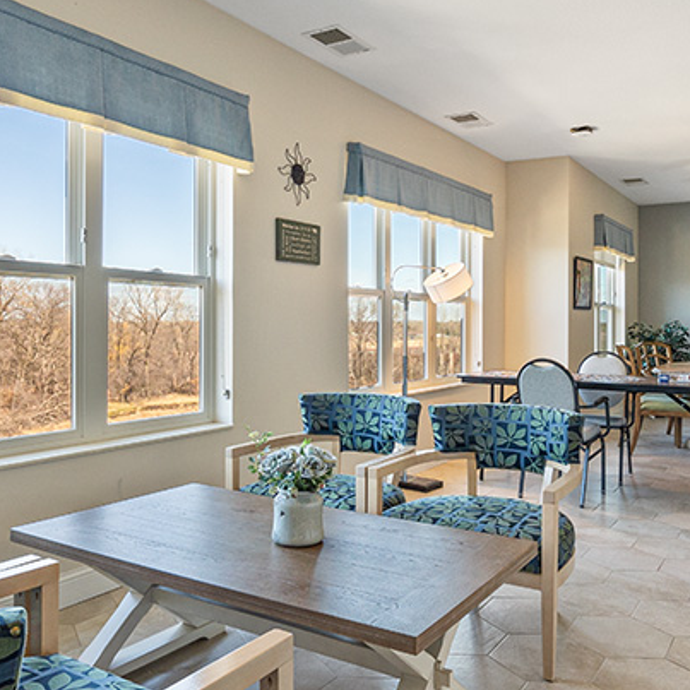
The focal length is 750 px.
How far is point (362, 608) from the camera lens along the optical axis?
1.66m

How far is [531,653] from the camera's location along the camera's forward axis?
262 cm

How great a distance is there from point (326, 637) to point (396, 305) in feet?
11.9

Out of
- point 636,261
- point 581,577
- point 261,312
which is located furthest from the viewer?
point 636,261

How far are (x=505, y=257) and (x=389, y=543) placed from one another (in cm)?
514

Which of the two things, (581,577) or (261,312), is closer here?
(581,577)

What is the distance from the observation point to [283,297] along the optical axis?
13.7 ft

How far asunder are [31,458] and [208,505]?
886 millimetres

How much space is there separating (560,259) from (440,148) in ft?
5.48

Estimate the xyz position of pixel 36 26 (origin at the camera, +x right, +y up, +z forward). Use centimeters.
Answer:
(-113, 118, 287)

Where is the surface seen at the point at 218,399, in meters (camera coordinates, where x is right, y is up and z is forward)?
(-0.63, -0.27, 3.90)

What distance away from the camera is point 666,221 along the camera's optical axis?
30.3ft

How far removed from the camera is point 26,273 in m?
3.06

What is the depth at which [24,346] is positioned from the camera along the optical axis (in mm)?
3081

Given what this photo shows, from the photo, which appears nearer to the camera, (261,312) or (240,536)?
(240,536)

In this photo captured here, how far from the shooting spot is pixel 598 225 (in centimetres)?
740

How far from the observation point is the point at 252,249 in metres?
3.96

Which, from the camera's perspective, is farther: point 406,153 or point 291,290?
point 406,153

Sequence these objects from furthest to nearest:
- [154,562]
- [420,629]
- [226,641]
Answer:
[226,641], [154,562], [420,629]

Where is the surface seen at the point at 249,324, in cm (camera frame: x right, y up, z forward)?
(-49, 11, 397)

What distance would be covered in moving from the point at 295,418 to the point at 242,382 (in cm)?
48

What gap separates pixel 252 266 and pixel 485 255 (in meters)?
3.14

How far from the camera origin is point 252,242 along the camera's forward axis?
3960 mm
